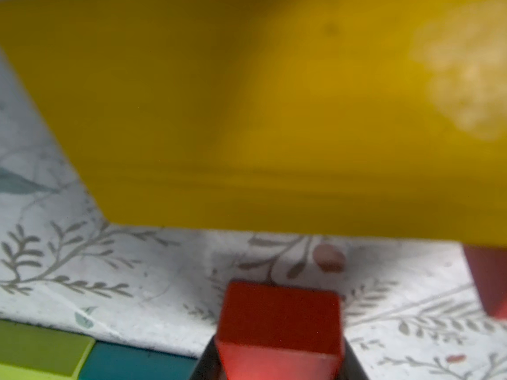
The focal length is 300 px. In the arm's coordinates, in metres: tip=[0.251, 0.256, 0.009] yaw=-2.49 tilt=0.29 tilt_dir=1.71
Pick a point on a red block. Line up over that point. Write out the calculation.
Red block: at (278, 332)
Spot straight below the gripper: (284, 348)
Error right in the picture ≈ 0.000 m
Error up in the picture ≈ 0.029 m
Picture right, in the arm's axes = (cos(yaw), sin(yaw)) = (cos(-2.49), sin(-2.49)) = (-0.795, -0.606)
Picture up, in the arm's axes = (-sin(yaw), cos(yaw)) = (0.606, -0.795)
Move = error right * picture right + error up * picture up = 0.000 * (-0.795, -0.606) + 0.029 * (0.606, -0.795) = (0.018, -0.023) m
Target = tip + move = (0.251, 0.256) + (0.018, -0.023) = (0.269, 0.233) m
Distance to move = sqrt(0.018^2 + (-0.023)^2) = 0.029 m
Lined up to begin with (within 0.02 m)? 0.029 >= 0.02, so no
